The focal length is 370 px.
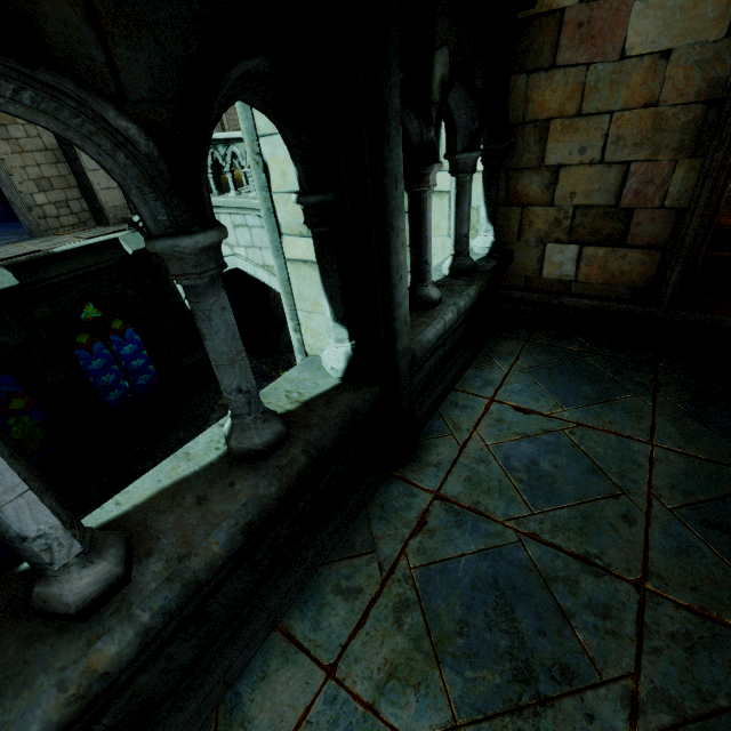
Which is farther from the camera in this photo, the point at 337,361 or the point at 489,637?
the point at 337,361

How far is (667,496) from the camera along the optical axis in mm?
2715

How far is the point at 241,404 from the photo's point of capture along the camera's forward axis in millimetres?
2004

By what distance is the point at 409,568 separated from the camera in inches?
97.0

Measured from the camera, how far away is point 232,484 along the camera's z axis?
199 cm

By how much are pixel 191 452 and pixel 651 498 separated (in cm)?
325

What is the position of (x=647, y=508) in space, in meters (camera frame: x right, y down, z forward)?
(2.04, 1.04, 2.65)

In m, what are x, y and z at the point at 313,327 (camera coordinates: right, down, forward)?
(-0.41, -0.30, 2.90)

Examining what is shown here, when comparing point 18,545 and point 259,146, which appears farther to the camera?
point 259,146

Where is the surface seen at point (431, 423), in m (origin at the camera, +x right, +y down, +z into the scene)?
(0.65, 0.57, 3.64)

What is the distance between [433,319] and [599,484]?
74.6 inches

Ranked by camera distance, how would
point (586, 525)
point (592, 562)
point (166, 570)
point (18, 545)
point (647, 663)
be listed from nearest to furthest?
point (18, 545)
point (166, 570)
point (647, 663)
point (592, 562)
point (586, 525)

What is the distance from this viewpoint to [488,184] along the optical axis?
451 centimetres

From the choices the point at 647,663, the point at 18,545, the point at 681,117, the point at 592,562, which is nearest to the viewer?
the point at 18,545

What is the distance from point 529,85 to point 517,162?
76 centimetres

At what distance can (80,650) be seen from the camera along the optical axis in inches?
54.4

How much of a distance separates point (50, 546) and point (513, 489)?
282 centimetres

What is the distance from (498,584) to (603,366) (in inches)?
115

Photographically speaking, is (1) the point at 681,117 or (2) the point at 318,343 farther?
(1) the point at 681,117

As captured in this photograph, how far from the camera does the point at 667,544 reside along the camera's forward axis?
242 centimetres

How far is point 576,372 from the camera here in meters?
4.08

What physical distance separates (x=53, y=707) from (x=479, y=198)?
18.6ft

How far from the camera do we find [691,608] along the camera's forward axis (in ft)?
6.93
